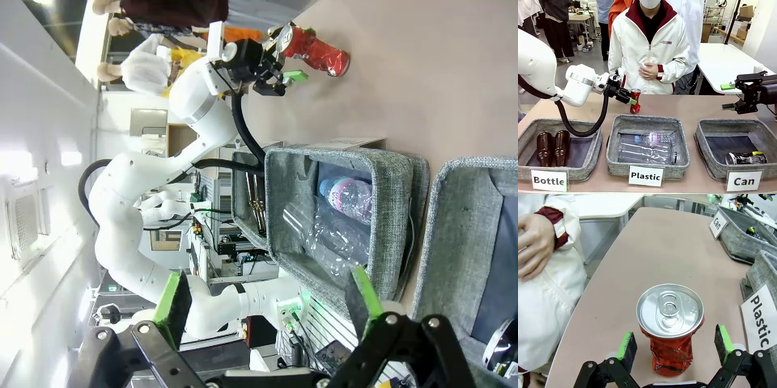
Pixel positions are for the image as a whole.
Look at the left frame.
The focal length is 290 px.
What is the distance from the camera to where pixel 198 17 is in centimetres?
155.8

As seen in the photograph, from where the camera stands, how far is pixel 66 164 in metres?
3.441

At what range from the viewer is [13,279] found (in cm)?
185.5

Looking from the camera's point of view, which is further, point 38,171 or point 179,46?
point 38,171

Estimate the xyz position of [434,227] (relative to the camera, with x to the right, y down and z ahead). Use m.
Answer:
(0.159, 0.024, 0.231)

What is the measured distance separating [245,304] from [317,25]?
0.814 metres

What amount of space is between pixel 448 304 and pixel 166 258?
197.58 inches

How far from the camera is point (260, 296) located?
904mm

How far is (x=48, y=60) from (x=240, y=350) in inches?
175.12

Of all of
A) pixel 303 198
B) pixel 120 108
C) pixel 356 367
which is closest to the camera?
pixel 356 367

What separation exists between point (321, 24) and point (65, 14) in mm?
5613

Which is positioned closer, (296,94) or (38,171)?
(296,94)

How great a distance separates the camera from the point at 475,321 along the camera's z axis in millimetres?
242

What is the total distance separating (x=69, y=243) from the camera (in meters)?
3.424

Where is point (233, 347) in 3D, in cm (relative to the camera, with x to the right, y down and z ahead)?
(-35.6, 205.5, 373.1)

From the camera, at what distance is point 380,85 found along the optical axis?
0.390 meters

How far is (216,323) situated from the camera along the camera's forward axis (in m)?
0.845
